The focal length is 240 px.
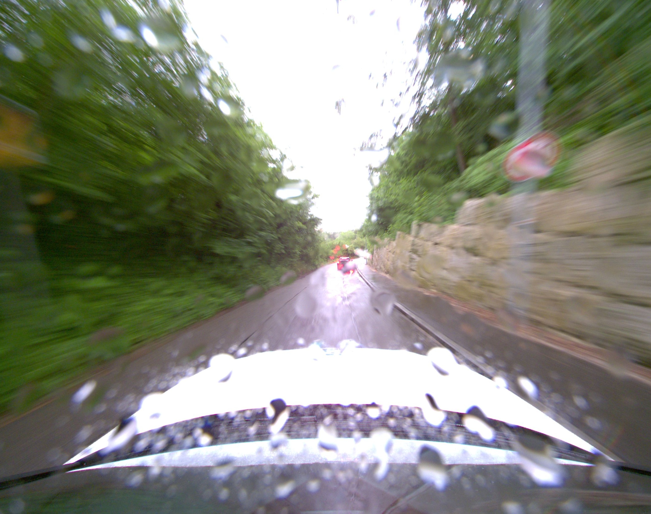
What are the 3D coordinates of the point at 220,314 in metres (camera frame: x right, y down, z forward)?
(-2.93, 1.56, 6.52)

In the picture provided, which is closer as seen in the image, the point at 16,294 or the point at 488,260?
the point at 16,294

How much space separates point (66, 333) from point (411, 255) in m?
10.7

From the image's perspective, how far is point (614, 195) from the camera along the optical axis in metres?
3.24

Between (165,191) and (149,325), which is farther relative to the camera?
(165,191)

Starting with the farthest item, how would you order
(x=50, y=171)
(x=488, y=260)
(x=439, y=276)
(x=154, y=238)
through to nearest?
(x=439, y=276) > (x=154, y=238) > (x=488, y=260) > (x=50, y=171)

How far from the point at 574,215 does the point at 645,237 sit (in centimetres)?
93

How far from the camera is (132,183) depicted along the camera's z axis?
5235mm

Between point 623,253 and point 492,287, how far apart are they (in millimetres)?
2612

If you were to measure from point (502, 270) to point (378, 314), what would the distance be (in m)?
3.01

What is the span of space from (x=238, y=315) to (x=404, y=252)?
8830 millimetres

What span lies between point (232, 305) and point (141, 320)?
10.3ft

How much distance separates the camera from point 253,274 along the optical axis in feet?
31.2

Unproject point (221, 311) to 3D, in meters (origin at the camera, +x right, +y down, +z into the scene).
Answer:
(-3.00, 1.52, 6.73)

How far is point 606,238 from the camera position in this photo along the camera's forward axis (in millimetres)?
3234

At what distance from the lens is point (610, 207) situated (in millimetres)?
3280

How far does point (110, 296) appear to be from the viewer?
14.4 feet

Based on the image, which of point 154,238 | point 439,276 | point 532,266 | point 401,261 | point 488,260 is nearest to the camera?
point 532,266

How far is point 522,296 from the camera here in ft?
14.9

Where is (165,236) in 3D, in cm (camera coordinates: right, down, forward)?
(-492, -58, 727)

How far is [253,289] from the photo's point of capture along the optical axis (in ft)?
31.3

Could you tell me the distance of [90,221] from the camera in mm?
5338

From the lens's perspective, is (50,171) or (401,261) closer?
(50,171)
